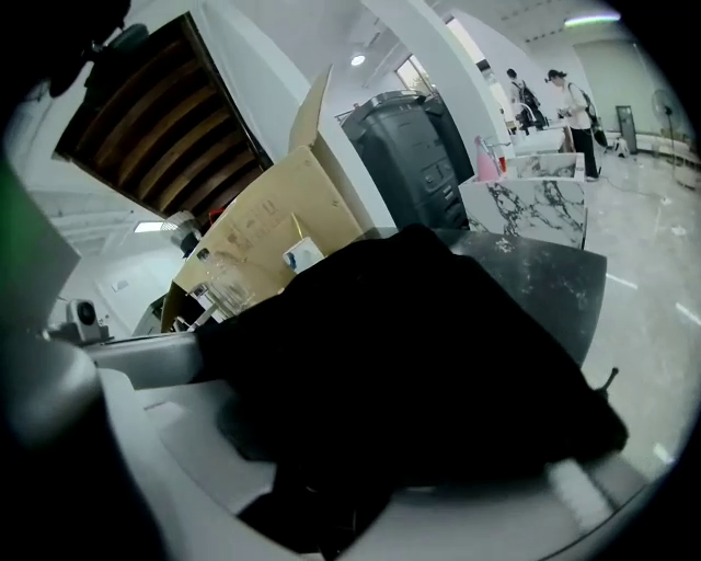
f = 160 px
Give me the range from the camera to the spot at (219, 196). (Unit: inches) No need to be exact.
62in

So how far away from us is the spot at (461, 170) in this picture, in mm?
871mm

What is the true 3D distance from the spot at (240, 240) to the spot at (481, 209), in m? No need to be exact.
0.82m

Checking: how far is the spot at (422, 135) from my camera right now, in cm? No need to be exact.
68cm

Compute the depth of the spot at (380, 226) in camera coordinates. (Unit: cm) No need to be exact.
69cm

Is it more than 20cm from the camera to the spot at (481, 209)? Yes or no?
yes

